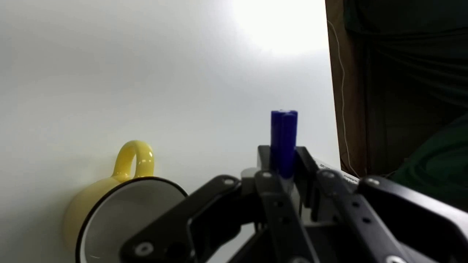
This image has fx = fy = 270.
Q: What's the marker's width?
A: 1.4 cm.
Q: Measure longest side of the marker.
A: 3.7 cm.
Q: i need the depth for the marker
A: 14.5 cm.
